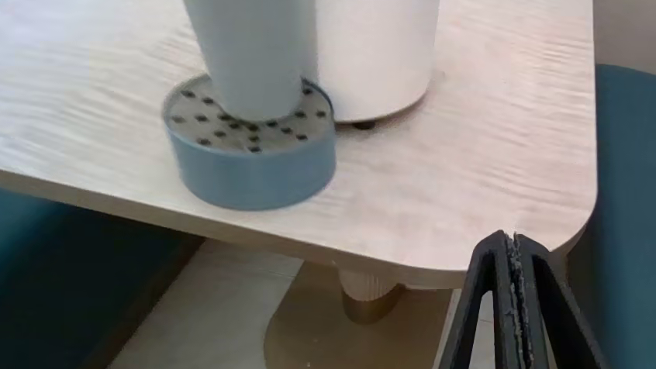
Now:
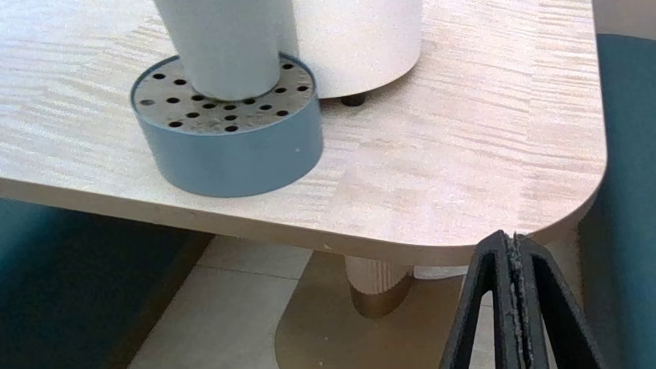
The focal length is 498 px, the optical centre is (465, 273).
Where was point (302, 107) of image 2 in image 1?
[319, 132]
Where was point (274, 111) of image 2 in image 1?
[294, 134]
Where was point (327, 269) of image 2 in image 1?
[321, 272]
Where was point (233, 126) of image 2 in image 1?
[257, 147]
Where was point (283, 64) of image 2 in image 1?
[304, 89]
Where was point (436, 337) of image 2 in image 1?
[422, 347]
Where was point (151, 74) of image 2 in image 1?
[181, 90]
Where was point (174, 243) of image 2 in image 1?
[171, 237]
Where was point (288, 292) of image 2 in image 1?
[281, 293]
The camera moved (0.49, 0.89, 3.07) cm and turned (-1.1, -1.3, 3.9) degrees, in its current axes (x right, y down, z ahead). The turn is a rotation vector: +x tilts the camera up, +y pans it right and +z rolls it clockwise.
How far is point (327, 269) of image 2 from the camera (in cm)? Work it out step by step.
Same point in image 1: (321, 272)
Lens distortion: small
With the camera's turn undone = (321, 272) rotated by (1.1, 1.3, -3.9) degrees = (333, 272)
Parallax in x = 333 - 327 = 6 px, too small to triangulate
Estimated depth ~ 119.6 cm
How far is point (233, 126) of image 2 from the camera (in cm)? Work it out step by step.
Same point in image 1: (257, 147)
Lens distortion: small
With the camera's turn undone = (257, 147) rotated by (1.1, 1.3, -3.9) degrees = (261, 152)
Parallax in x = 261 - 233 = 28 px
Pixels from centre = 261 - 465 = -204 px
Depth = (focal length * move right - pixels from centre * move ahead) / parallax = (498 * 0.49 - (-204) * 3.07) / 28 = (244.02 - (-626.28)) / 28 = 870.3 / 28 = 31.1 cm
